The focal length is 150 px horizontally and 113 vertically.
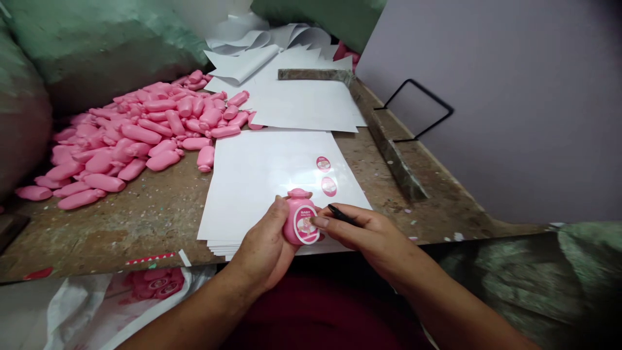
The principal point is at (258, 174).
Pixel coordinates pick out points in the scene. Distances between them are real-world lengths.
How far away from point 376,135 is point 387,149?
57 mm

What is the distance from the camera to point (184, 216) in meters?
0.295

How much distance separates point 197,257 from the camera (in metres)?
0.251

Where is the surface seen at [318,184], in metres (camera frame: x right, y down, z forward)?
(0.107, 0.023, 0.273)

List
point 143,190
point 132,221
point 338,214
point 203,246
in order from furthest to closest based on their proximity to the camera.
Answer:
point 143,190, point 132,221, point 203,246, point 338,214

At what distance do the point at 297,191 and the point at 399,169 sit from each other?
0.734ft

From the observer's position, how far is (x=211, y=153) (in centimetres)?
34.9

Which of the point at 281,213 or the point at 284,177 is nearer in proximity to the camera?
the point at 281,213

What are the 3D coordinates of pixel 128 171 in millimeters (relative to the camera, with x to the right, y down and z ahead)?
(-302, -10, 350)

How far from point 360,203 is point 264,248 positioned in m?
0.207

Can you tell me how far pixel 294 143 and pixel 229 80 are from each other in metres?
0.421

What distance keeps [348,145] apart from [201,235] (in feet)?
1.242

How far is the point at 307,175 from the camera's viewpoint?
0.285 meters

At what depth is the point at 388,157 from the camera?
30.0 cm

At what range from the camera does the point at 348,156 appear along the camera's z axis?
32.3 cm

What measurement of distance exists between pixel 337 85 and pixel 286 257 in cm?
59.9

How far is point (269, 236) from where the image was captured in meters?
0.153

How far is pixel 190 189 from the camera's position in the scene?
1.072 feet

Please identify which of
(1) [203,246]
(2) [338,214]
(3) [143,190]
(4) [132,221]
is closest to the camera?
(2) [338,214]

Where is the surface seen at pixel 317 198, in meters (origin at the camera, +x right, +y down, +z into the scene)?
(0.098, 0.054, 0.257)

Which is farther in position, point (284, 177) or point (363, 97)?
point (363, 97)

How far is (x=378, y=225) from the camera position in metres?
0.151

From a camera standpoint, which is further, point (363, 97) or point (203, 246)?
point (363, 97)
